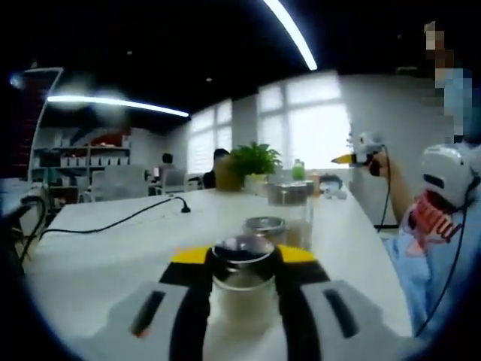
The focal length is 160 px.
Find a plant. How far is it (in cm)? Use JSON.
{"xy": [254, 158], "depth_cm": 104.8}
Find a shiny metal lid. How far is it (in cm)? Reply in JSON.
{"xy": [239, 253], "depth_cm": 9.2}
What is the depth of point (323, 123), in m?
2.231
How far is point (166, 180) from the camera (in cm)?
233.2
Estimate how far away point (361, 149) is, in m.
0.356
